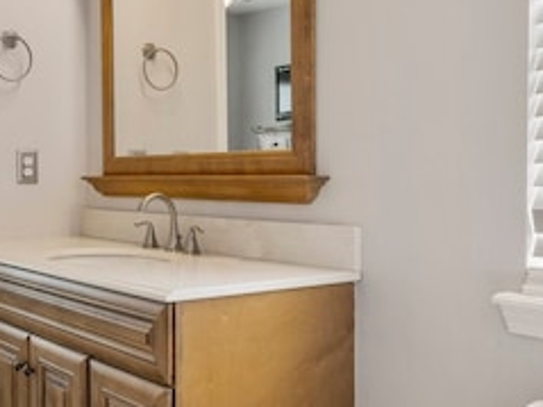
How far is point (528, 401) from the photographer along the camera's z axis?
1531 millimetres

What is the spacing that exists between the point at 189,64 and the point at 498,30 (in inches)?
38.3

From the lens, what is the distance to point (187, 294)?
1474 millimetres

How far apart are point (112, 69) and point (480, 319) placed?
58.3 inches

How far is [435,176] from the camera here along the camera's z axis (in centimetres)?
166

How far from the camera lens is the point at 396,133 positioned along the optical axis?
5.65 feet

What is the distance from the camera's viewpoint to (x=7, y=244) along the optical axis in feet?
7.56

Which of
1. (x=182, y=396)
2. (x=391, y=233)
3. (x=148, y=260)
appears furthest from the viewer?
(x=148, y=260)

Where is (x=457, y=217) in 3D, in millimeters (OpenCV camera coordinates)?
(358, 25, 1629)

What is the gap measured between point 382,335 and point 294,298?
0.23 meters

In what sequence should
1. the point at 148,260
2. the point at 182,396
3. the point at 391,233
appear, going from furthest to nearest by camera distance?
the point at 148,260 > the point at 391,233 > the point at 182,396

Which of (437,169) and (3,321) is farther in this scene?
(3,321)

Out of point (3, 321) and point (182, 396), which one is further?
point (3, 321)

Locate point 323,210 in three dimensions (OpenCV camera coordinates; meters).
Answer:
(0.11, 0.01, 1.88)

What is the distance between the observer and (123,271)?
1.77 m

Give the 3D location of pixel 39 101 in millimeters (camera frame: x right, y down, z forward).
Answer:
(-812, -361, 2506)

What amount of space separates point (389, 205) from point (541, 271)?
34cm

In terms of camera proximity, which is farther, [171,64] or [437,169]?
[171,64]

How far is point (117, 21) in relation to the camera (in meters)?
2.50

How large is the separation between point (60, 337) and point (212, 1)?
105cm

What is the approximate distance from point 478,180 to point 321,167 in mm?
395

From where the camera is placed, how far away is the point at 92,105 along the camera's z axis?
8.58 ft

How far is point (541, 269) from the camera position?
1512mm
